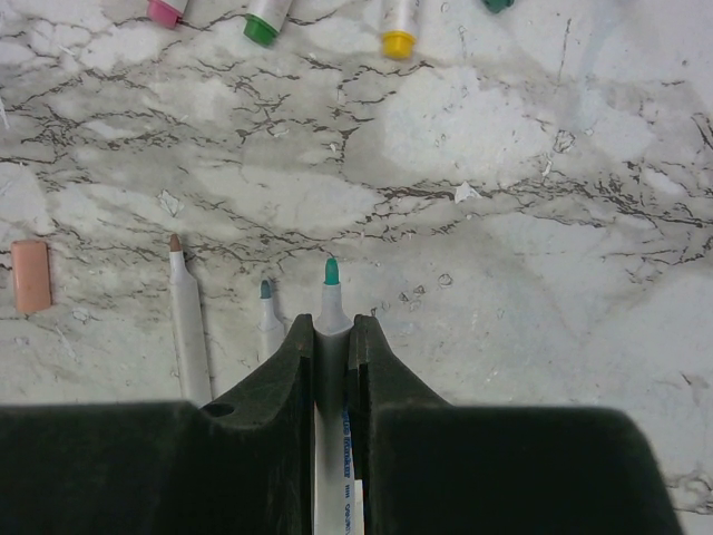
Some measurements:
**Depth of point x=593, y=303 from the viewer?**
0.189 metres

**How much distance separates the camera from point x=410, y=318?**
0.193 metres

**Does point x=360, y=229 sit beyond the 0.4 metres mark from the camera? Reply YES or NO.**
NO

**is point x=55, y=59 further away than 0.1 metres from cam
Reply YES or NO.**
YES

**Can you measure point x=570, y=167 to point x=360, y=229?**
0.089 metres

